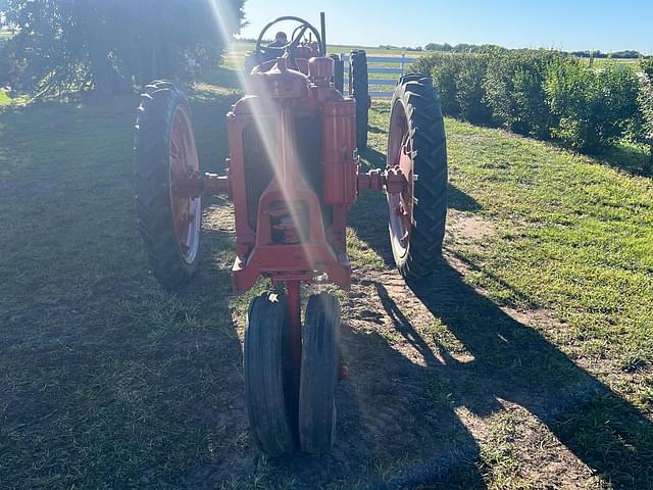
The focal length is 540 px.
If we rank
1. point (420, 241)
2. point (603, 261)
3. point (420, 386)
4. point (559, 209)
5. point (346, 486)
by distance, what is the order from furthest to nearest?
point (559, 209)
point (603, 261)
point (420, 241)
point (420, 386)
point (346, 486)

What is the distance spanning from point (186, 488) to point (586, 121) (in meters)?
9.25

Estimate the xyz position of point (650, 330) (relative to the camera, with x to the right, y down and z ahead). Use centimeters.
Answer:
(242, 64, 404)

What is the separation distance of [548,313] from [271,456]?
259cm

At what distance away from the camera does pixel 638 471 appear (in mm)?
2807

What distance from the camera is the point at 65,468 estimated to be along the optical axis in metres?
2.88

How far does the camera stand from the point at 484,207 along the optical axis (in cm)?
677

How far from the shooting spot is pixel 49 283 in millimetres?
4930

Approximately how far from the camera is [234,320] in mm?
4266

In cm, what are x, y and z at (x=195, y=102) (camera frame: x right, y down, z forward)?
(-407, -442, 1681)

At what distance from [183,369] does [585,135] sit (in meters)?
8.64

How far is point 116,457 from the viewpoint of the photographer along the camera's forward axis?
9.62 ft

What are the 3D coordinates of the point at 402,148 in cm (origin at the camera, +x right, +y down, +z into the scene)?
(65, -82, 463)

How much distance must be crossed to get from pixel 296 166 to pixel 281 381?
116cm

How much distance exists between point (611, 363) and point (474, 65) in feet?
37.0

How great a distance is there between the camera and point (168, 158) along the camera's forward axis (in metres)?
3.90

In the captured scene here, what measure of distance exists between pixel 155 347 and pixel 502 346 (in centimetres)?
251

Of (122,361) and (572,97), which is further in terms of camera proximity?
(572,97)

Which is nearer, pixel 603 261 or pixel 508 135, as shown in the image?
pixel 603 261

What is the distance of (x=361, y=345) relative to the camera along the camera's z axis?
391 centimetres

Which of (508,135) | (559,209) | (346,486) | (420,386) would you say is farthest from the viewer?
(508,135)

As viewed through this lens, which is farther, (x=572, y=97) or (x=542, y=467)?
(x=572, y=97)

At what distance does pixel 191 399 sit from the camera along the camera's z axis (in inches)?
133
